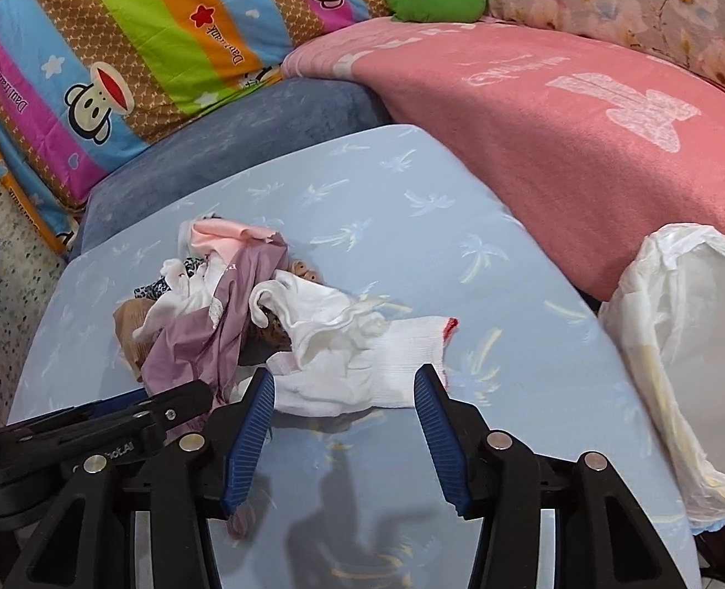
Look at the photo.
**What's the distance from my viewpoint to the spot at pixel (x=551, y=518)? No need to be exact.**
13 centimetres

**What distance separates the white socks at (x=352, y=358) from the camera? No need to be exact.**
20 centimetres

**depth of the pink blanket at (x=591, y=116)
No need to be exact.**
30 centimetres

